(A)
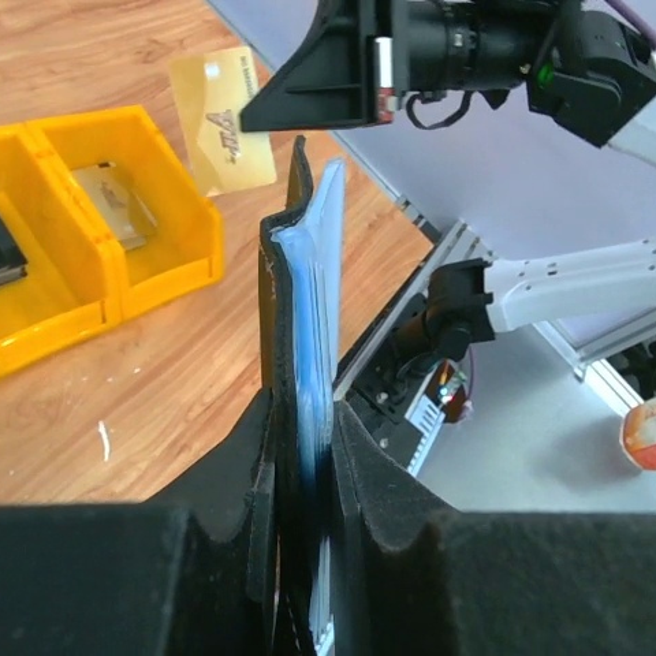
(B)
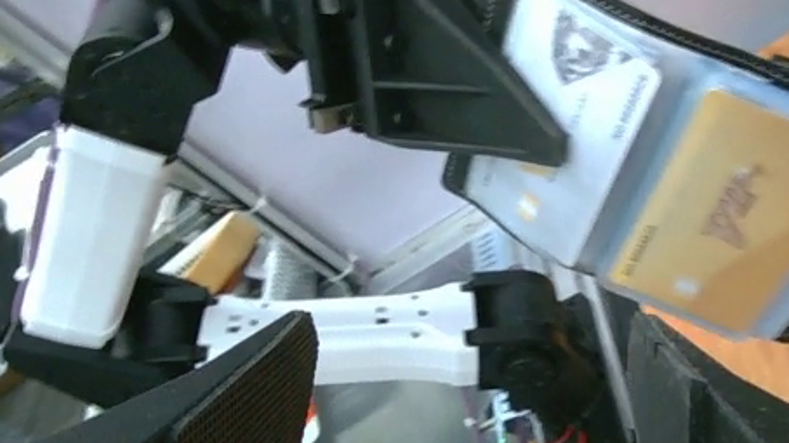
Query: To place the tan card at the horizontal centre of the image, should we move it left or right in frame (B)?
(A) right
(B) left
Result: B
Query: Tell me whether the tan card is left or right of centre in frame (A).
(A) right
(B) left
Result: B
